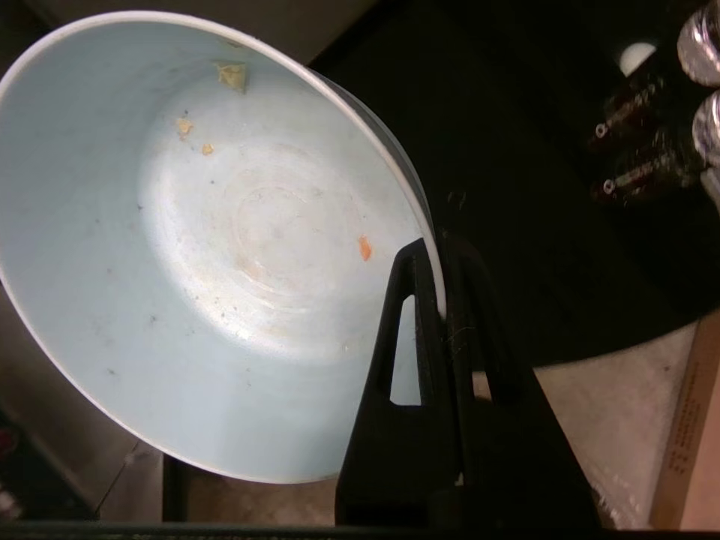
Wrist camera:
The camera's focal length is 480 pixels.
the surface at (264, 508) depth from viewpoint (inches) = 30
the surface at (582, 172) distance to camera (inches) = 15
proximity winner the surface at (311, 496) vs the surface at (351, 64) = surface at (351, 64)
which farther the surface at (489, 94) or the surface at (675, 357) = surface at (675, 357)
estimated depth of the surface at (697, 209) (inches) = 15
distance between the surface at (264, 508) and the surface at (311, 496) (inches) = 3
